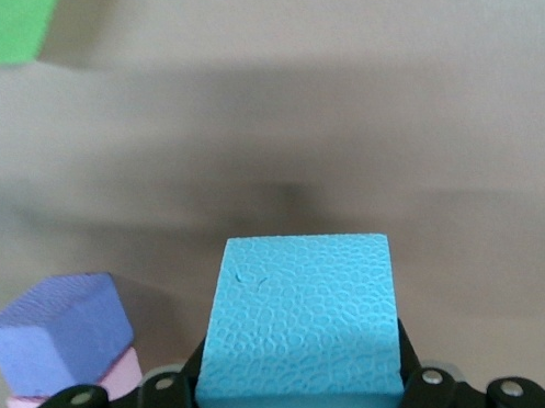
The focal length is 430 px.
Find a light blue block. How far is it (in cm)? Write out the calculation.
Position in the image: (302, 354)
Edges: (206, 337), (397, 337)
Span in pixels = 397 - 206 = 191 px
Physical span ≈ 5.4 cm
Distance = focal length * physical span / span in pixels = 430 * 5.4 / 191 = 12.2 cm
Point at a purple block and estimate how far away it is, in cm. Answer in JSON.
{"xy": [55, 340], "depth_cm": 27.3}
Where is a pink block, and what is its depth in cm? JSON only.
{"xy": [123, 376], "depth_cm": 33.0}
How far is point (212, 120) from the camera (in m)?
0.260
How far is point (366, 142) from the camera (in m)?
0.247
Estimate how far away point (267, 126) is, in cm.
25.5
